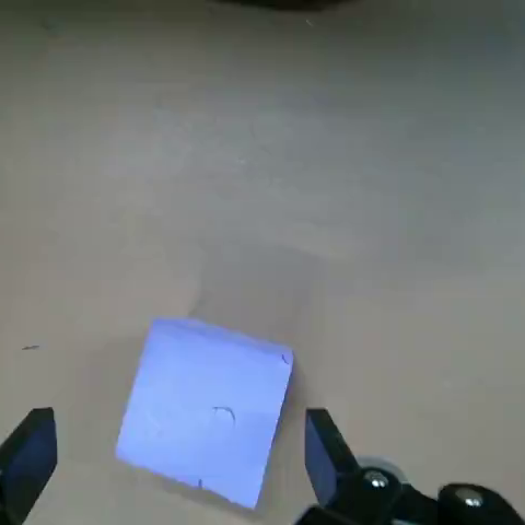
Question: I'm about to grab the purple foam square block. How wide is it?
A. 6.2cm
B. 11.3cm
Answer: A

